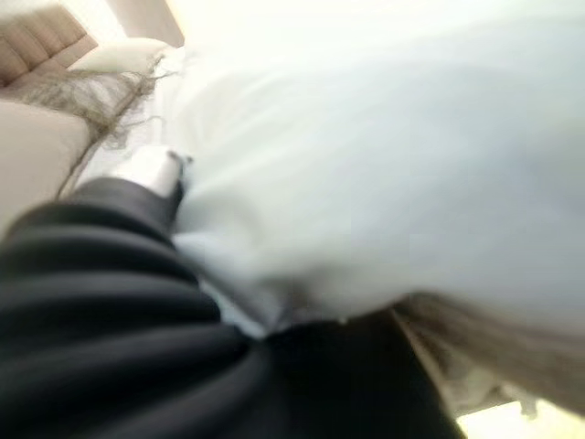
Need to know how much deeper the spot at (x=158, y=125) is than the spot at (x=63, y=187). Use m. Leave out the unit. 0.173
Can you tell if the spot at (x=111, y=163) is more than 0.33 m away from the camera? (yes/no) Yes
How distant is the spot at (x=158, y=125) from the spot at (x=111, y=163) in m? Leave out the unit. 0.181
